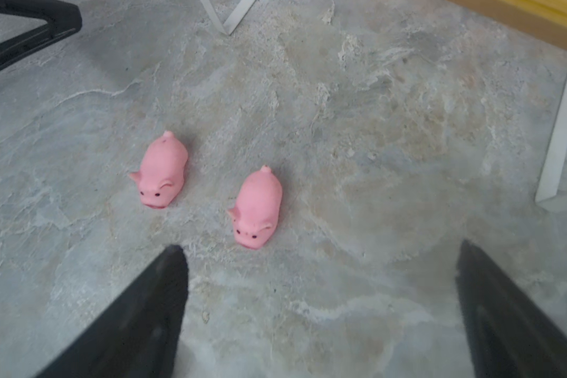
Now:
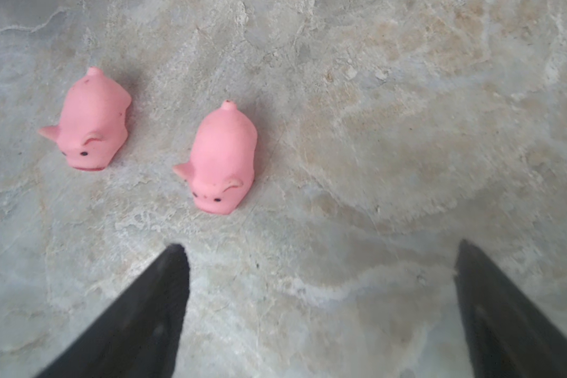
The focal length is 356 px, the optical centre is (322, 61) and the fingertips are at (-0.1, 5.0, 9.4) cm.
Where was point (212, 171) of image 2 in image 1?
[252, 215]
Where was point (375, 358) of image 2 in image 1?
[356, 364]
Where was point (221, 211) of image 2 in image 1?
[254, 246]
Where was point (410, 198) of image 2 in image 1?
[386, 247]
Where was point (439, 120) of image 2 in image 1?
[409, 193]
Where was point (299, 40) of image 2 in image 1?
[314, 125]
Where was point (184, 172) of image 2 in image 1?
[234, 214]
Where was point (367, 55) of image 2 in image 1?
[362, 141]
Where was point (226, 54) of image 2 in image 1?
[261, 129]
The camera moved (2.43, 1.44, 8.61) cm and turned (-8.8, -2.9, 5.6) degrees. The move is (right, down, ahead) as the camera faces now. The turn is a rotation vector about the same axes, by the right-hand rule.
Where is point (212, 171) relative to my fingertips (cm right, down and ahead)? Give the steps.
Same point in image 1: (252, 215)
Lens distortion: small
Without the rotation = (252, 215) rotated by (8.8, 2.9, -5.6) degrees = (286, 158)
Shift in x = 286 - 212 = 74 px
Pixels from centre = 286 - 322 = -36 px
Depth = (focal length * move right - pixels from centre * move ahead) / shift = (356 * 2.43 - (-36) * 8.61) / 74 = (865.08 - (-309.96)) / 74 = 1175.04 / 74 = 15.9 cm
Right of the camera ≈ -4.9 cm
Down from the camera ≈ 4.6 cm
Offset = (right, down, depth) - fingertips = (-4.9, 4.6, 15.9) - (-0.1, 5.0, 9.4) = (-4.8, -0.4, 6.5) cm
Is that point where the fingertips would close? no
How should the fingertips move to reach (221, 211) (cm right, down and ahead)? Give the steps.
Same point in image 1: (254, 246)
Lens distortion: small
Without the rotation = (254, 246) rotated by (8.8, 2.9, -5.6) degrees = (291, 185)
Shift in x = 291 - 221 = 70 px
Pixels from centre = 291 - 322 = -31 px
Depth = (focal length * move right - pixels from centre * move ahead) / shift = (356 * 2.43 - (-31) * 8.61) / 70 = (865.08 - (-266.91)) / 70 = 1131.99 / 70 = 16.2 cm
Right of the camera ≈ -4.5 cm
Down from the camera ≈ 6.4 cm
Offset = (right, down, depth) - fingertips = (-4.5, 6.4, 16.2) - (-0.1, 5.0, 9.4) = (-4.4, 1.4, 6.8) cm
Is that point where the fingertips would close? no
